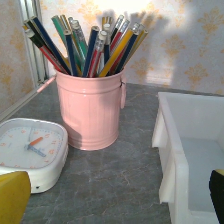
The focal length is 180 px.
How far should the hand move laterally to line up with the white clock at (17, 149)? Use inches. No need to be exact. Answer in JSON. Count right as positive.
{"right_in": -5}
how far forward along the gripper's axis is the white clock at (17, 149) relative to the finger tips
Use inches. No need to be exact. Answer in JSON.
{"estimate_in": 4}
